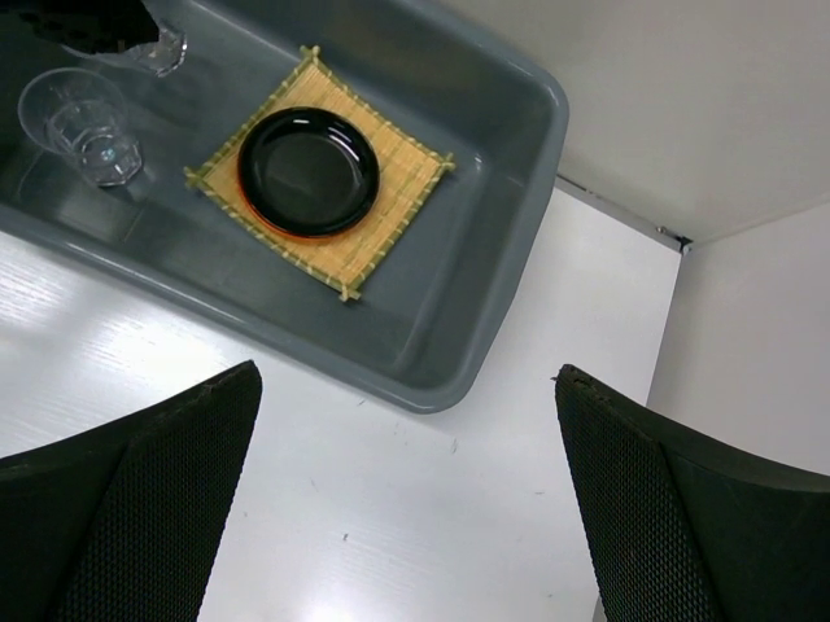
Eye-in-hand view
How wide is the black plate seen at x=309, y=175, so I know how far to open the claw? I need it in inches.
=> 5.9in wide.
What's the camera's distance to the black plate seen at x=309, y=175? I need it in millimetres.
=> Roughly 566mm from the viewpoint.
